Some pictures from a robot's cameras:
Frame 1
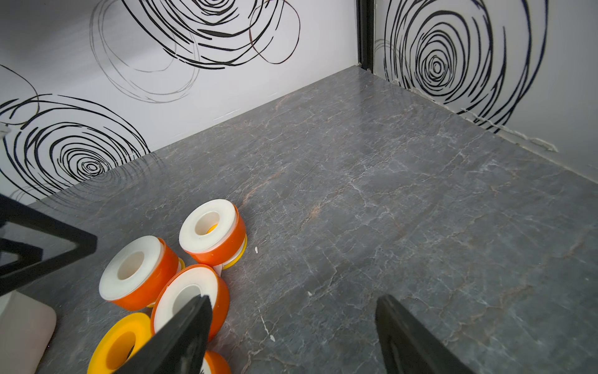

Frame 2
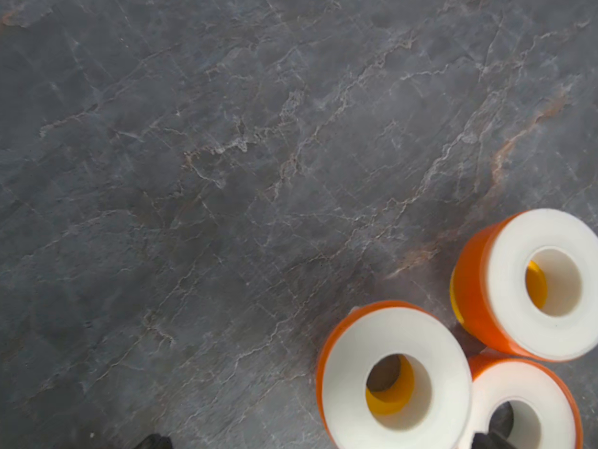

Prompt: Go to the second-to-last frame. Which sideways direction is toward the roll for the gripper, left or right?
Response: left

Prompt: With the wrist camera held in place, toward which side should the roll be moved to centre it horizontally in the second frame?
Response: left

